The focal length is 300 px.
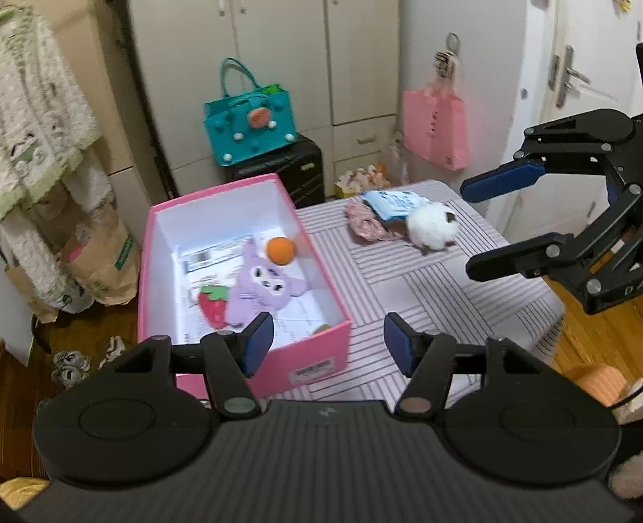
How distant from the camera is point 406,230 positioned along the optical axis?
481 mm

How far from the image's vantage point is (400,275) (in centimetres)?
44.2

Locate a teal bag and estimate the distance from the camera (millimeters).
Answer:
(251, 121), 883 millimeters

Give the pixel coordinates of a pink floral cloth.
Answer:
(366, 227)

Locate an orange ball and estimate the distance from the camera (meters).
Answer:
(280,250), 0.445 meters

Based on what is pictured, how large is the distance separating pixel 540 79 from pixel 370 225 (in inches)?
30.63

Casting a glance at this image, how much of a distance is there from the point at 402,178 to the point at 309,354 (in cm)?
124.2

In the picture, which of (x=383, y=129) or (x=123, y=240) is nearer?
(x=123, y=240)

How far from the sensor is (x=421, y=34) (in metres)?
0.958

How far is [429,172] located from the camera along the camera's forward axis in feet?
4.054

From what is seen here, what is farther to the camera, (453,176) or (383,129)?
(383,129)

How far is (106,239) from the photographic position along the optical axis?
92.9 cm

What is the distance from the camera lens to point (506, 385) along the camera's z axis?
0.208ft

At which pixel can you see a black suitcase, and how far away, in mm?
[289,169], 1033 mm

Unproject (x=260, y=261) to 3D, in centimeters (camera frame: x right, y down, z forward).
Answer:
(-8.7, 1.6, 39.9)

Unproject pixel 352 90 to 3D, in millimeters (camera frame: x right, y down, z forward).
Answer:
(115, -677, 1160)

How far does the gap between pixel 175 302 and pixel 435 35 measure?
1.214m

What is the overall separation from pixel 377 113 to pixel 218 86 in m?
0.719

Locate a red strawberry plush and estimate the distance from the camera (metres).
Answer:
(213,304), 0.368 metres

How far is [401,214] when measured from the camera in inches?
19.24

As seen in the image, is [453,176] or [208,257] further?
[453,176]

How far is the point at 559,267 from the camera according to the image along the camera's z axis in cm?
10.9

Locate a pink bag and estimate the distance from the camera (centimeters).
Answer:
(436, 127), 100.9 centimeters
